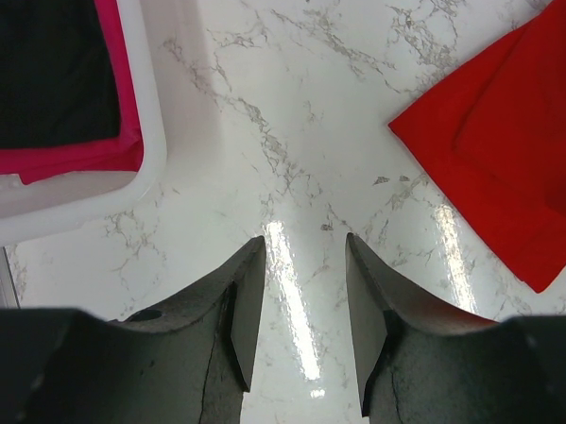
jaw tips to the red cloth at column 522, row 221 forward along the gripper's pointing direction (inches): 4.0
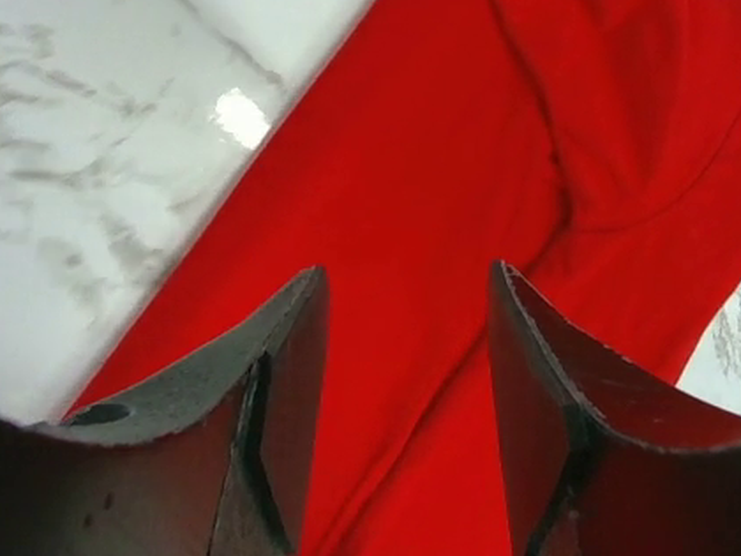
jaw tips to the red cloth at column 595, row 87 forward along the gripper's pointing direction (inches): 5.8
